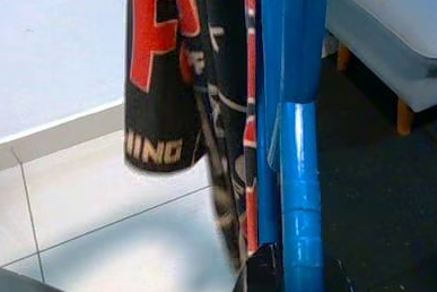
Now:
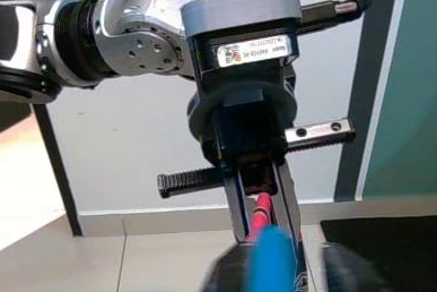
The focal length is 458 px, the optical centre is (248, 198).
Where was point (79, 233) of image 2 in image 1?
out of view
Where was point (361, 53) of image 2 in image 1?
out of view
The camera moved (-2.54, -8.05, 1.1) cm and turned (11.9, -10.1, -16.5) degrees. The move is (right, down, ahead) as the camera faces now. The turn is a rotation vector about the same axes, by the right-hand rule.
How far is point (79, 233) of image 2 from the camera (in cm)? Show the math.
Match in image 1: out of view, so can't triangulate
Estimated depth ≈ 143.4 cm
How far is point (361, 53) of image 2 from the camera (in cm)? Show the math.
Match in image 1: out of view, so can't triangulate
Estimated depth ≈ 113.8 cm
